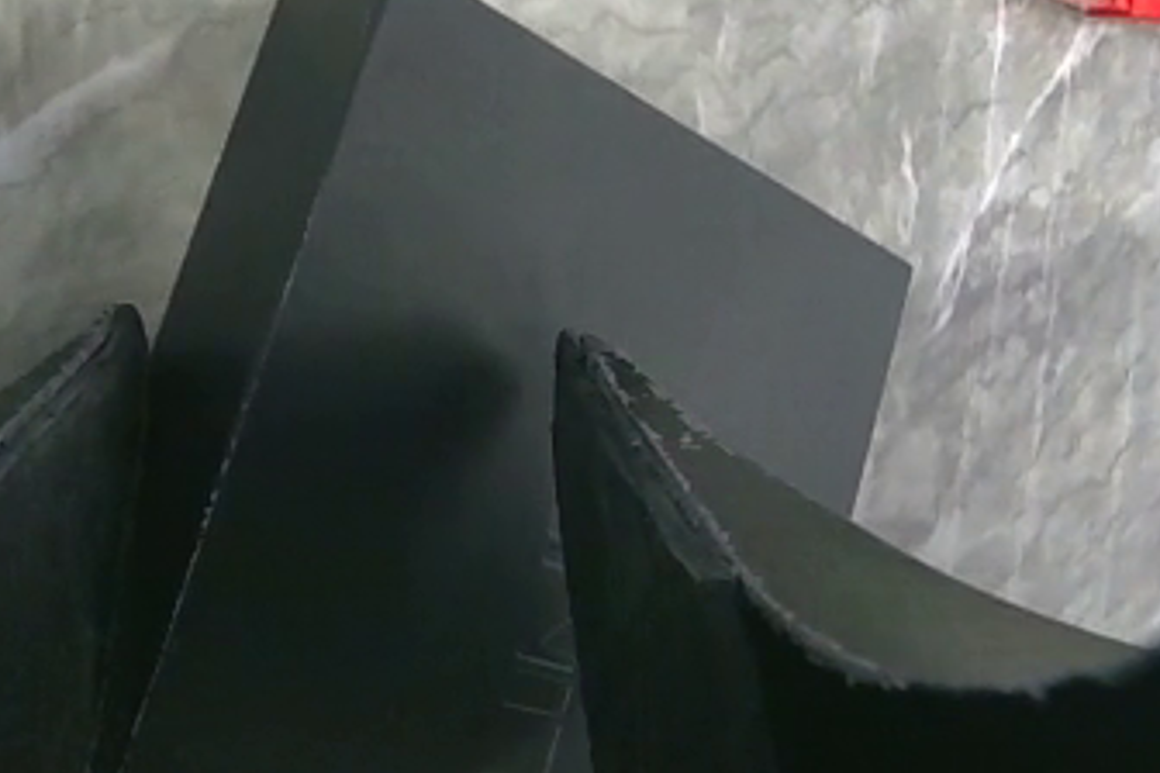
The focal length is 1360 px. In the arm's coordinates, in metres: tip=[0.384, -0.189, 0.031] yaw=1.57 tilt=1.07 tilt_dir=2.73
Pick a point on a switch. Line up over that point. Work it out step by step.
Switch: pixel (512, 333)
Going straight down, the gripper lands at: (348, 359)
Offset right in the picture ≈ 0.016 m
Offset up in the picture ≈ 0.003 m
Picture right, in the arm's axes = (cos(yaw), sin(yaw)) = (cos(1.57), sin(1.57)) = (0.001, 1.000)
Picture up, in the arm's axes = (-sin(yaw), cos(yaw)) = (-1.000, 0.001)
Move = offset right · picture right + offset up · picture up = 0.016 · (0.001, 1.000) + 0.003 · (-1.000, 0.001) = (-0.003, 0.016) m
New position = tip + move = (0.384, -0.189) + (-0.003, 0.016) = (0.381, -0.173) m
Distance to move = √((-0.003)² + 0.016²) = 0.016 m
Already lined up (within 0.02 m)? 0.016 < 0.02, so yes
